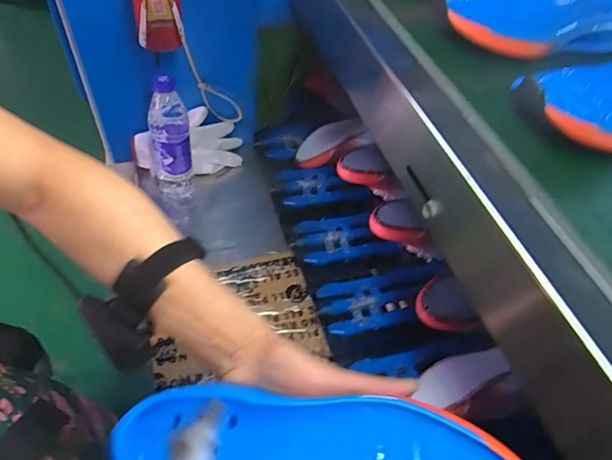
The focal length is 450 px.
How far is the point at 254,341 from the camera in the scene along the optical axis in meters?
0.321

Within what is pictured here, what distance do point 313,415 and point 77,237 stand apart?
0.746 ft

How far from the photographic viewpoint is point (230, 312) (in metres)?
0.332

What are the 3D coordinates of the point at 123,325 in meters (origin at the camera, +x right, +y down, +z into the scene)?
(-0.146, 0.076, 0.351)

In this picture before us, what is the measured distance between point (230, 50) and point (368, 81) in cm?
41.6

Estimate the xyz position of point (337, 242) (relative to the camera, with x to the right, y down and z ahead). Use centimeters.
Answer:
(5.5, 2.3, 80.7)

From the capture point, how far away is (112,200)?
34.4 cm

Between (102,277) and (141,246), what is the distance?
4.5 centimetres

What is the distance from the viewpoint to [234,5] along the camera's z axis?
737 millimetres

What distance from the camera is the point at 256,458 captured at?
275mm

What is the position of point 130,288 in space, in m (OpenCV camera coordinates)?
(-0.135, 0.045, 0.338)

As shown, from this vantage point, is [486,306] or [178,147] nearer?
[486,306]

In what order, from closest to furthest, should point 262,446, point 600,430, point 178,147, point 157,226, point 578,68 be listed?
point 262,446, point 157,226, point 578,68, point 600,430, point 178,147

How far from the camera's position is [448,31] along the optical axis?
0.484 m

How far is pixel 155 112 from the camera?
680mm

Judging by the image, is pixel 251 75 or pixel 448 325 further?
pixel 251 75

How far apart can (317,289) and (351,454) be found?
0.486 m

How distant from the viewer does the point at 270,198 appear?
0.856m

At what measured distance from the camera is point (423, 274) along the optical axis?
785 millimetres

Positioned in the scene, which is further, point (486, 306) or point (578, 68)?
point (486, 306)

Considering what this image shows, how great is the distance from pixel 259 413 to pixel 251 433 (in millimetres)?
13

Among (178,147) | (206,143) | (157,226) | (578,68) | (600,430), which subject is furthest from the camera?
(206,143)

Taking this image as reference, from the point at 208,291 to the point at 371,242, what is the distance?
51.9 centimetres
